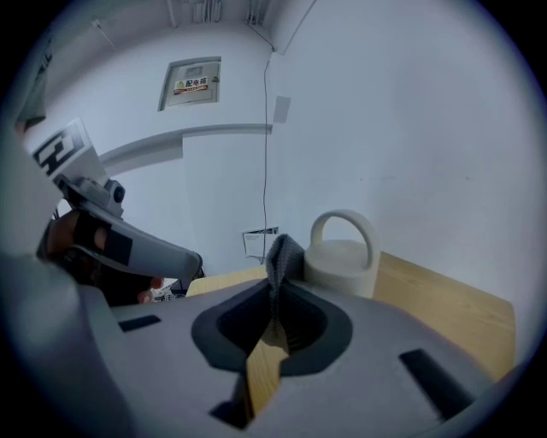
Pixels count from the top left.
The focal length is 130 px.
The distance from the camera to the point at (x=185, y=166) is 75.5 cm.
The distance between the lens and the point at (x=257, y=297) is 8.0 cm.
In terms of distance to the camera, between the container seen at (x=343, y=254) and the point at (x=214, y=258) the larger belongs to the point at (x=214, y=258).
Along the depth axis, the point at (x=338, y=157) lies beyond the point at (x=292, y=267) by 38.0 cm.
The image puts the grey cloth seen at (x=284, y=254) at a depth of 9.9 cm.
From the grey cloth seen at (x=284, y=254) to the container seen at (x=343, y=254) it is 4.5 cm.
